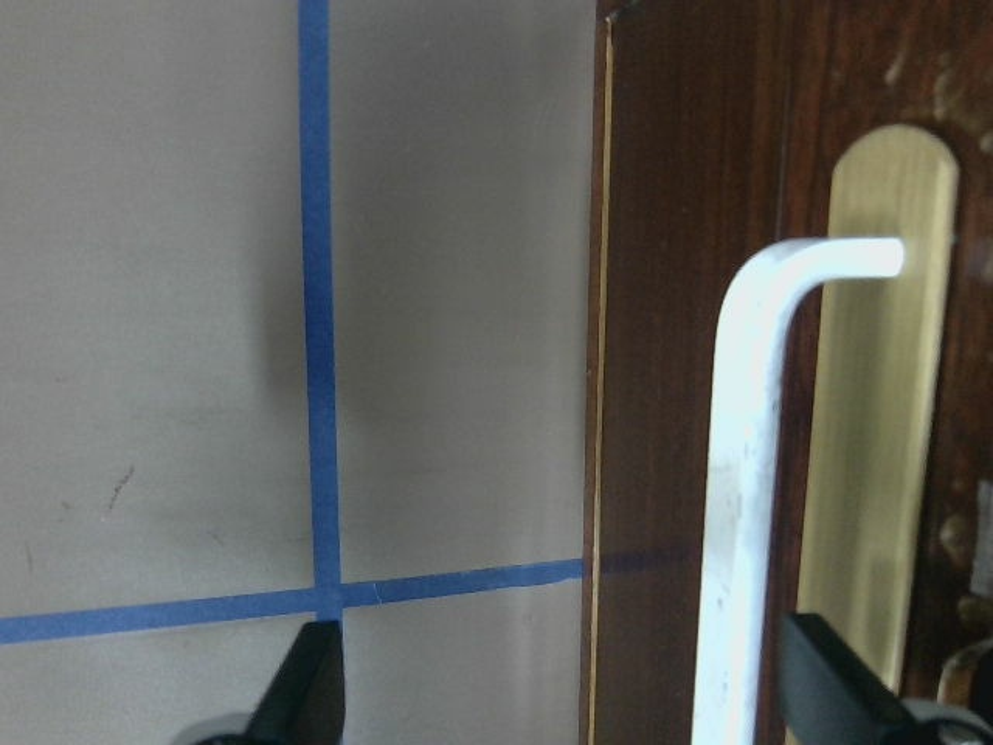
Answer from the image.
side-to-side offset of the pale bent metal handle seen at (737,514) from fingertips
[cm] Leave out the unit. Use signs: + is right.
3.4
